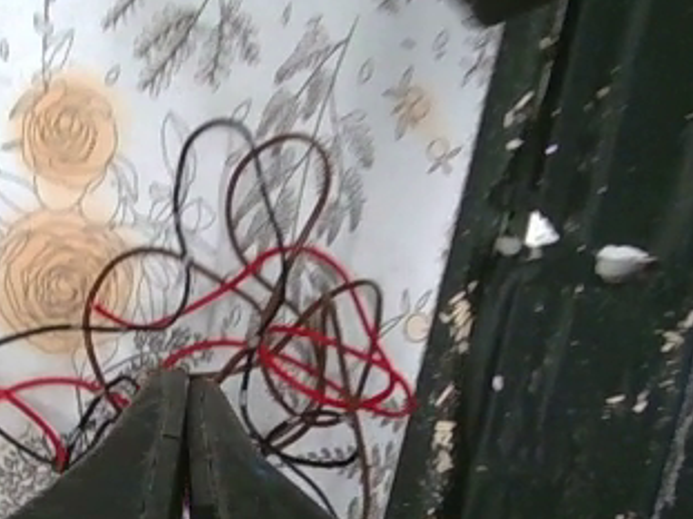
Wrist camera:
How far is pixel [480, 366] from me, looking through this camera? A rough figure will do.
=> 28 centimeters
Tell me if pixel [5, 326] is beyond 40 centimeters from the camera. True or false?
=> false
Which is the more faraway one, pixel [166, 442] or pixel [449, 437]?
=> pixel [449, 437]
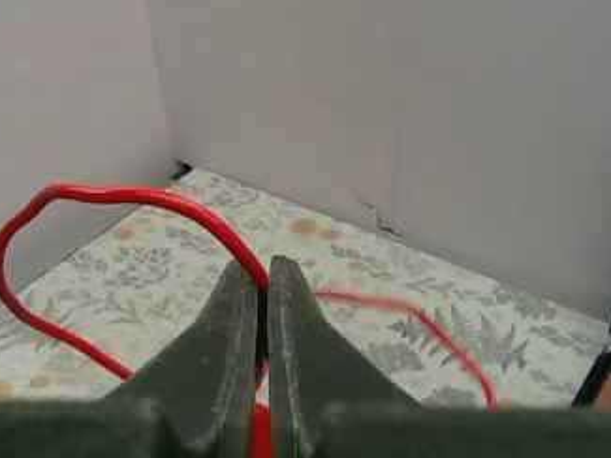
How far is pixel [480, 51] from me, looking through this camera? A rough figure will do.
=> 80 centimeters
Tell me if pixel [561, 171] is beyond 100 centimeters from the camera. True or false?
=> false
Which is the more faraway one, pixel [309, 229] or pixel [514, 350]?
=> pixel [309, 229]
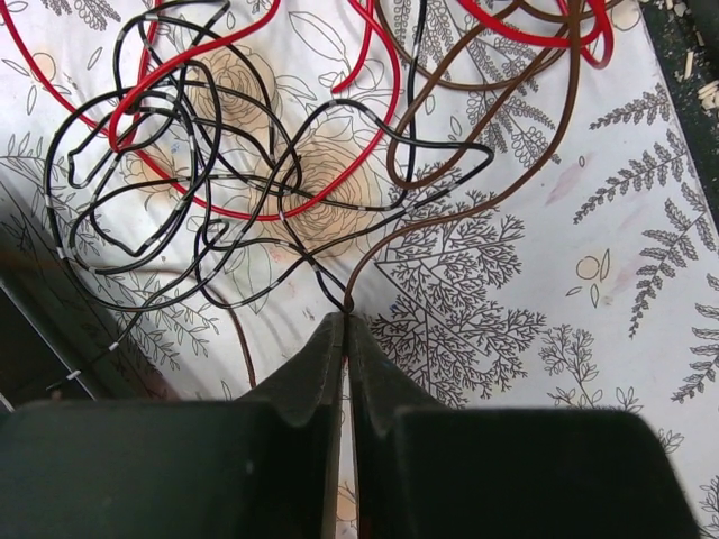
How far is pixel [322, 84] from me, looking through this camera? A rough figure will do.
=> 13 centimeters
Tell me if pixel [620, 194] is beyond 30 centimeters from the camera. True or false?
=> false
